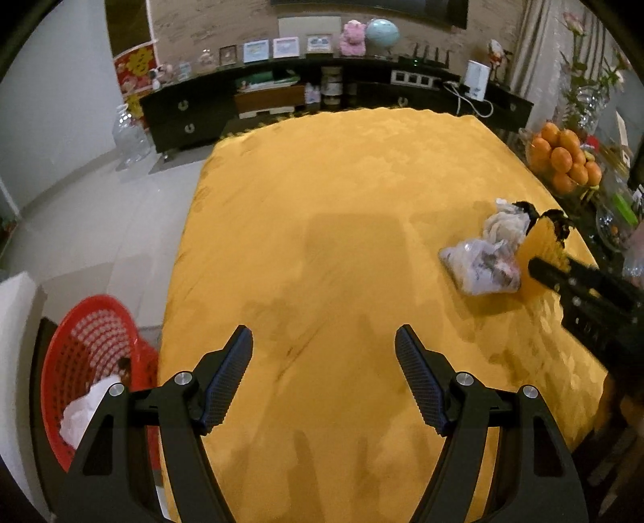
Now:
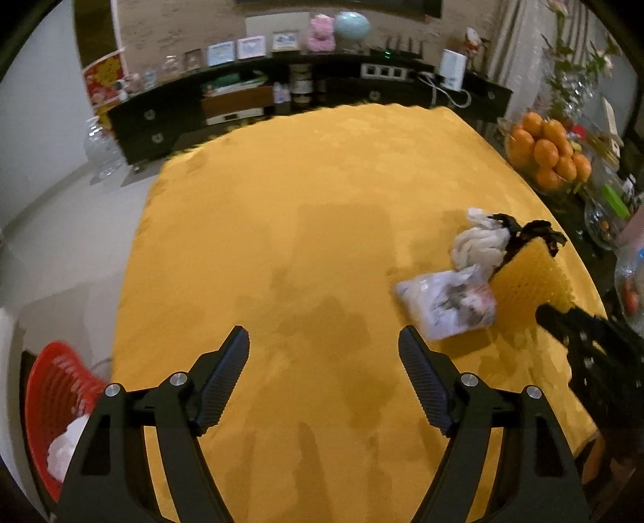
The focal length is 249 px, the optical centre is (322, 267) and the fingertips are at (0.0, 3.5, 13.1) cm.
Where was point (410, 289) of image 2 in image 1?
[454, 252]
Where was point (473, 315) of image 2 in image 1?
[504, 277]
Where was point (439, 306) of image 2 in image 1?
[478, 266]
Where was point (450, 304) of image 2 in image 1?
[486, 266]
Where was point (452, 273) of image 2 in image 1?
[486, 243]
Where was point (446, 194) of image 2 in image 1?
[476, 188]
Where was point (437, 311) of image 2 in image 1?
[477, 269]
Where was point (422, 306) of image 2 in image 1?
[466, 264]
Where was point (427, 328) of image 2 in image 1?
[469, 282]
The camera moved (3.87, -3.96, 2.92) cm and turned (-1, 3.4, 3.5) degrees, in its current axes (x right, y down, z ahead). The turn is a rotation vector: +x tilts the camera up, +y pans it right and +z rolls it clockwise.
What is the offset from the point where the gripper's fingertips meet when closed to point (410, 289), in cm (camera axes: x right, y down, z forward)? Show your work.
In image 1: (454, 252)
Lens distortion: too large to triangulate
Depth by eye ≈ 17.5 cm
Right of the camera ≈ 6.5 cm
Down from the camera ≈ 1.6 cm
From the fingertips = (right, down, depth) - fingertips = (6.5, 1.6, 17.5) - (0.0, 3.5, 13.1) = (6.5, -1.9, 4.4) cm
Would the fingertips close on that exact spot? no
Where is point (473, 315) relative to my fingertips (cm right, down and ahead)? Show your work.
In image 1: (504, 277)
Lens distortion: too large to triangulate
Depth by eye ≈ 16.0 cm
Right of the camera ≈ 11.4 cm
Down from the camera ≈ 3.6 cm
From the fingertips = (right, down, depth) - fingertips = (11.4, 3.6, 16.0) - (0.0, 3.5, 13.1) = (11.4, 0.1, 2.9) cm
Would the fingertips close on that exact spot? no
